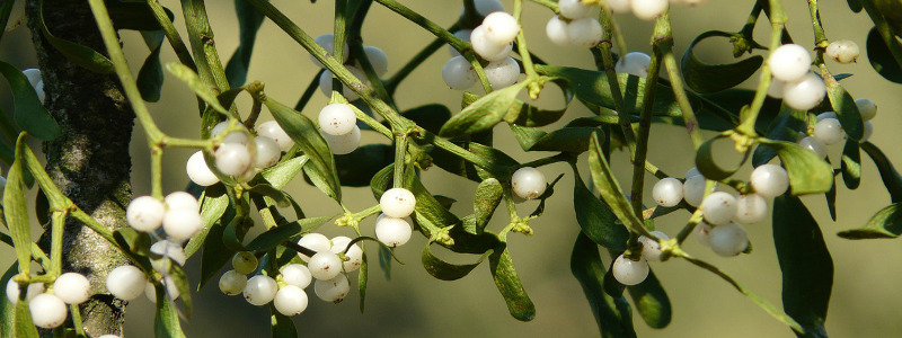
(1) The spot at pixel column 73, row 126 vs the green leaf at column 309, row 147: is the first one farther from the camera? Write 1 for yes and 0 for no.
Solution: 1
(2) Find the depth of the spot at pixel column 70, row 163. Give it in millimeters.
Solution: approximately 405 mm
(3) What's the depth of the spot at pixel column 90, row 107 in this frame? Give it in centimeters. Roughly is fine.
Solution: approximately 41 cm
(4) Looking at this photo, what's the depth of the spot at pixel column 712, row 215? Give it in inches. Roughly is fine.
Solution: approximately 12 in
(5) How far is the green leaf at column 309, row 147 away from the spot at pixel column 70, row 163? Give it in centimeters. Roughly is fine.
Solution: approximately 13 cm
